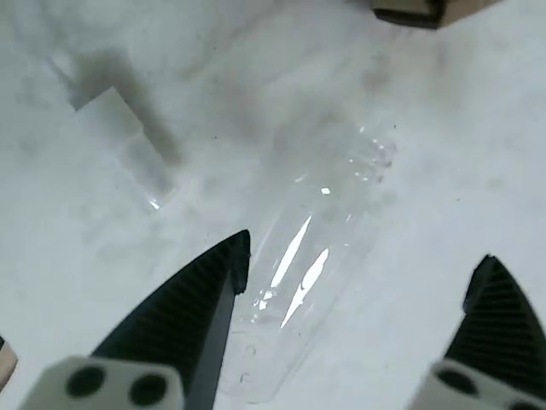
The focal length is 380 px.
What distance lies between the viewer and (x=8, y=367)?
20.3cm

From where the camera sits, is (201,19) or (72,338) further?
(72,338)

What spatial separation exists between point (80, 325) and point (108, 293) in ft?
0.089

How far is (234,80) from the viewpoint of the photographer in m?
0.143

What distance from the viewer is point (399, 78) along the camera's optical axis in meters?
0.143

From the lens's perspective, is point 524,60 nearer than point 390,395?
Yes

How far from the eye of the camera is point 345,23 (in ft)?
0.444

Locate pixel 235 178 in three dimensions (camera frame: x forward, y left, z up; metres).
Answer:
(0.159, 0.019, 0.011)

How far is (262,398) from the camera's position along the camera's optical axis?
0.704 ft

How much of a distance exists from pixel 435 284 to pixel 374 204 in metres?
0.052

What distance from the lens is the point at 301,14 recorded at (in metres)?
0.134

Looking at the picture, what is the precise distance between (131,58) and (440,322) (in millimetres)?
180

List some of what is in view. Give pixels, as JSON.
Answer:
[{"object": "clear topless bottle", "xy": [311, 273]}]

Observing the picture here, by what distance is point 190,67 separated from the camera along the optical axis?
14.2 centimetres

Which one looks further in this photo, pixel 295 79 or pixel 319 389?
pixel 319 389

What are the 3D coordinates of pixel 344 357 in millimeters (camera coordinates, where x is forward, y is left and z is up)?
(199, -33, -78)

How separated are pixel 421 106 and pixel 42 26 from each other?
0.143m

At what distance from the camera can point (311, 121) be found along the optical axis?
14.9 cm
